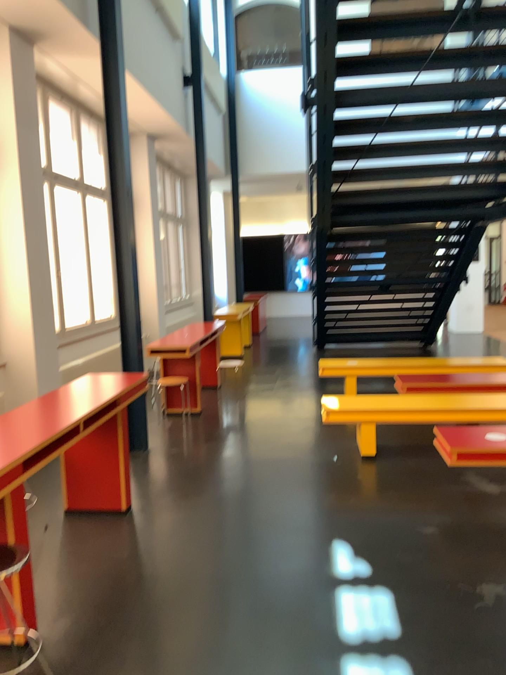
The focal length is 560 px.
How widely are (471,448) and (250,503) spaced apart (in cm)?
164

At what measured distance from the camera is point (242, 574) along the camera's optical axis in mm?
3053

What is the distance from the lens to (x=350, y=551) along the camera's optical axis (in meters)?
3.27

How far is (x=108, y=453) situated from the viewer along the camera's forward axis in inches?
154

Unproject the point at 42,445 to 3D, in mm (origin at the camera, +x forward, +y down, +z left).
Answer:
(2678, 551, 1001)

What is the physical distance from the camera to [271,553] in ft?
10.7

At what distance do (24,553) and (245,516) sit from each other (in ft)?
5.06

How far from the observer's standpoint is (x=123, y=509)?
3916mm

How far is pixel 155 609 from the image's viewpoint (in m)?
2.77

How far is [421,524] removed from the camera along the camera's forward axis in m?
3.56

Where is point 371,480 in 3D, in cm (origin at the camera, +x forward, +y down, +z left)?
(428, 114, -91)

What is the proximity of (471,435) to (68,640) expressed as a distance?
295 centimetres

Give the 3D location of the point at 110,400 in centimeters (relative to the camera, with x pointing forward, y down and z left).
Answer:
(350, 44, 88)

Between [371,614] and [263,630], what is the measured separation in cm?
53

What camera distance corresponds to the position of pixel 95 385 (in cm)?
361

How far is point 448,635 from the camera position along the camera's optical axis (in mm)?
2518
